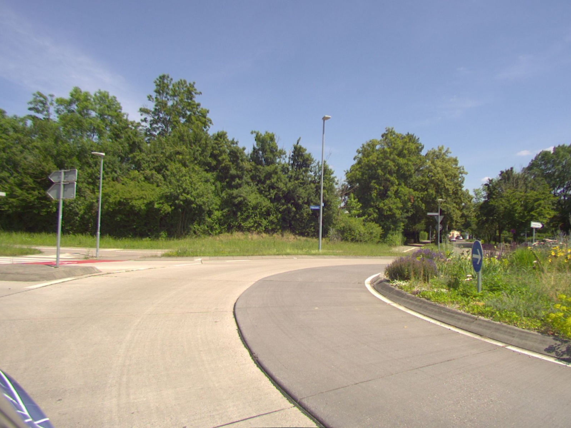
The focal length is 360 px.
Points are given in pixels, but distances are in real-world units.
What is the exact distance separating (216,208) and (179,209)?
305 centimetres

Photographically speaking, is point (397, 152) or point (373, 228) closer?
point (373, 228)

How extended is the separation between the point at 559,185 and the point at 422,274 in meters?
67.0

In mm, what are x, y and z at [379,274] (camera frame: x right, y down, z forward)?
(3023, 1874, 11318)

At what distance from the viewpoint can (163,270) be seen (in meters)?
12.7

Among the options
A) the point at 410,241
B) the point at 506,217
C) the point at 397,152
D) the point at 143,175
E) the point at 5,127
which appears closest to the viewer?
the point at 143,175

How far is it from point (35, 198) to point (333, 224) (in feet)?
81.5

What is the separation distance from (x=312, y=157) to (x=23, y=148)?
26.4 m

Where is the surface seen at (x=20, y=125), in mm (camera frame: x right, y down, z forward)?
(-26865, -8762, 36769)

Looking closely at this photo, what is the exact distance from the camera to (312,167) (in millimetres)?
34962

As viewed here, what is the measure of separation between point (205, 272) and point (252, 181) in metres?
22.2

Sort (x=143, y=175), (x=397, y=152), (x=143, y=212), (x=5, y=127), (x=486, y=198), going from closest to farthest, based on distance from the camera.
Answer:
(x=143, y=212) < (x=143, y=175) < (x=5, y=127) < (x=397, y=152) < (x=486, y=198)

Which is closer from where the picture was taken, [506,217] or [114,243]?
[114,243]

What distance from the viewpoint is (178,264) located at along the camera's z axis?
49.9 feet

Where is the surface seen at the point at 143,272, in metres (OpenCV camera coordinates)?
(-4.63, 1.86, 11.78)

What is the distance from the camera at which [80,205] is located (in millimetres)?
29840

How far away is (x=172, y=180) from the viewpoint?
2941cm

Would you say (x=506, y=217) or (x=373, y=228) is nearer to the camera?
(x=373, y=228)

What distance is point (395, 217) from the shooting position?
45716mm

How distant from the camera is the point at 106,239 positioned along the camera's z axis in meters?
26.4

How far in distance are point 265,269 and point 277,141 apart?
22.9 m

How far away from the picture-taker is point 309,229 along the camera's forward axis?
110ft

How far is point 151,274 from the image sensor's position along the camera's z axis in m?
11.2
